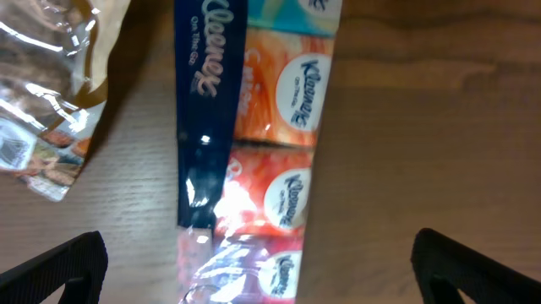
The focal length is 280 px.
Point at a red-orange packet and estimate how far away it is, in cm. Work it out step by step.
Pixel: (262, 208)
Edge pixels: (224, 191), (307, 194)
Size in pixels = sqrt((307 - 224)**2 + (194 - 191)**2) = 83 px
Physical size ~ 4.3 cm
Depth = focal length * physical size / size in pixels = 280 * 4.3 / 83 = 14.5 cm
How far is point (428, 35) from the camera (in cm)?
17.4
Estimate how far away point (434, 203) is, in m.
0.212
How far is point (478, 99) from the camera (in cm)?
18.9
